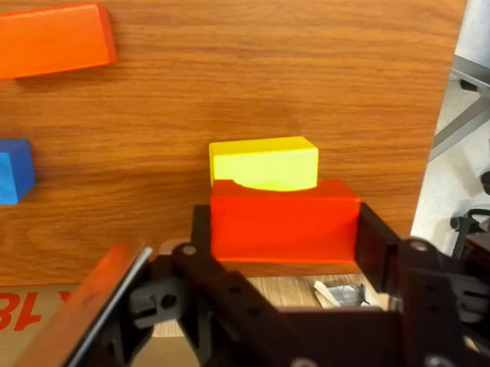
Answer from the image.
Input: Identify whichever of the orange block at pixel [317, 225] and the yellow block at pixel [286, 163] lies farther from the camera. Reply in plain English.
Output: That's the yellow block.
